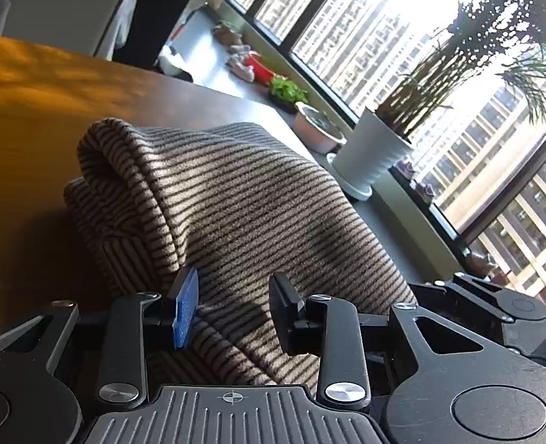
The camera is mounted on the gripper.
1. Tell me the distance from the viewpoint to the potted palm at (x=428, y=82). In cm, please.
175.2cm
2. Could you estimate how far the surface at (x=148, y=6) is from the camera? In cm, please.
110.0cm
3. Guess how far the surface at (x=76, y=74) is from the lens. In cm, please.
30.5cm
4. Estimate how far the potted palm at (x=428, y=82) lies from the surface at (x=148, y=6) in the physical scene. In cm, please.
137.9cm
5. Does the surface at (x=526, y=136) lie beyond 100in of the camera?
No
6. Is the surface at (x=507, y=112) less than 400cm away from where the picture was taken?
Yes
